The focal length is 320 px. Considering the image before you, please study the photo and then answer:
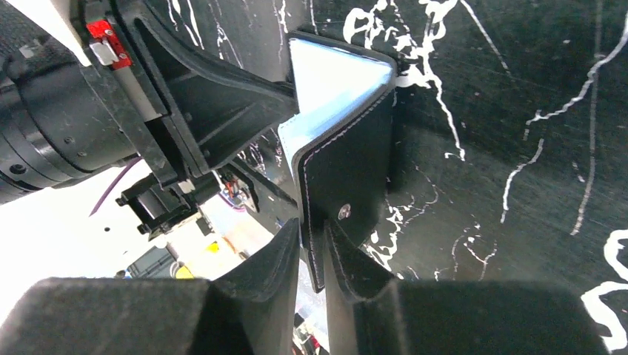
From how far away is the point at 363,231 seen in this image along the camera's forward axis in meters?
0.202

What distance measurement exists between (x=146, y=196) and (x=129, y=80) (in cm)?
32.6

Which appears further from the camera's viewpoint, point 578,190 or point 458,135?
point 458,135

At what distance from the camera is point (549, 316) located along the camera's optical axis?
0.031 metres

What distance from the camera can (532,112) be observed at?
0.398 ft

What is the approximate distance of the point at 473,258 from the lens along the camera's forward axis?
0.638 ft

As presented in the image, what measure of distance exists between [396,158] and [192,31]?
23.4 cm

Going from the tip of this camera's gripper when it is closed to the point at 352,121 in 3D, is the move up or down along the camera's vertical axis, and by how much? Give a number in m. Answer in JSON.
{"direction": "up", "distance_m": 0.044}

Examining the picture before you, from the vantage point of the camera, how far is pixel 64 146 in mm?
153

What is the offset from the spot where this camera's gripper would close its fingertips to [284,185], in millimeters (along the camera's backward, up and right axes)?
(-207, 14, -32)

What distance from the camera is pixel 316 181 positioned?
13.2 centimetres

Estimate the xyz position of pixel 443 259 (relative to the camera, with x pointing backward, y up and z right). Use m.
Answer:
(-0.219, -0.054, 0.088)

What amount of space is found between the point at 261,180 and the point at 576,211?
34.2 centimetres

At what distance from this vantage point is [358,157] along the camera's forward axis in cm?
15.4

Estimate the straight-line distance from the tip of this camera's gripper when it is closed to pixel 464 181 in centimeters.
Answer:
8.3

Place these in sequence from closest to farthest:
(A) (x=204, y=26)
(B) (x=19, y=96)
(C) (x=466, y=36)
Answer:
(C) (x=466, y=36) < (B) (x=19, y=96) < (A) (x=204, y=26)

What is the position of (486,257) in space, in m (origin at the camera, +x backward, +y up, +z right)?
(-0.187, -0.045, 0.100)

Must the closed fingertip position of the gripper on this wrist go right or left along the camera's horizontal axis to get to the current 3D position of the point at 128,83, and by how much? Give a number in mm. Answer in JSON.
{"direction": "left", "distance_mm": 82}

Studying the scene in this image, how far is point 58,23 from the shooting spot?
0.117 metres

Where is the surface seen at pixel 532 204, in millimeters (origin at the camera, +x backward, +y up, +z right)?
(-144, -11, 99)

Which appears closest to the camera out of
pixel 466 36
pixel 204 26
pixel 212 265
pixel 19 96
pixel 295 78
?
pixel 466 36

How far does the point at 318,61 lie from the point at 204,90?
0.067 m

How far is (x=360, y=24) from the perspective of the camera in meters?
0.156

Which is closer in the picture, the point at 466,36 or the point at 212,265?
the point at 466,36

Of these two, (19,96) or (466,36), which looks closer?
(466,36)

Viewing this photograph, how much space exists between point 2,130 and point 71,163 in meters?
0.028

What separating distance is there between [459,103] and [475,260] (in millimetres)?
104
